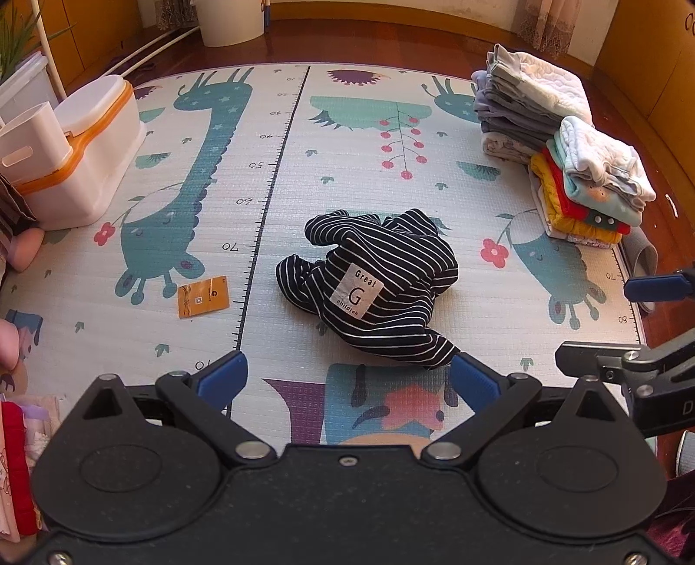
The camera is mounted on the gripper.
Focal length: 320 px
Query: Would you say point (508, 234) or point (364, 337) is farther from the camera?
A: point (508, 234)
B: point (364, 337)
Result: A
Query: the depth at the crumpled striped garment at (374, 282)?
A: 264.5 centimeters
B: 73.2 centimeters
C: 139.2 centimeters
D: 38.5 centimeters
Result: D
Query: What is the direct line distance between point (153, 166) and point (491, 115)?
A: 208.9 centimeters
B: 126.1 centimeters
C: 76.1 centimeters
Result: C
